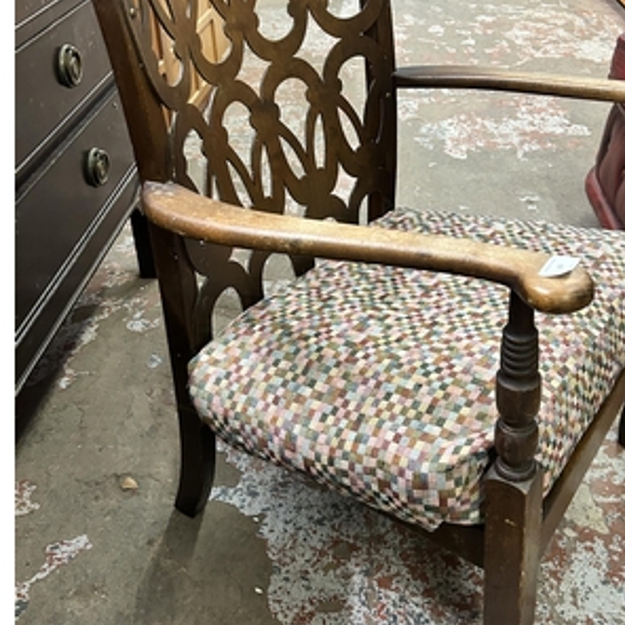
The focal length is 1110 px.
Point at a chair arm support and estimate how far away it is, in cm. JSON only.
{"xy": [366, 245], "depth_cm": 109.1}
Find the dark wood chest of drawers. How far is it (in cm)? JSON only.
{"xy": [53, 89], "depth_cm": 160.2}
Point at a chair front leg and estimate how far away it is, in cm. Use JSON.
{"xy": [512, 509], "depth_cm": 115.1}
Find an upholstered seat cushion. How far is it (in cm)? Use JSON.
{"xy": [419, 366], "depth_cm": 124.4}
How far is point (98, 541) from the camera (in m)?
1.56
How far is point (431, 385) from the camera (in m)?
1.22
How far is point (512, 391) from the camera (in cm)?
109.3
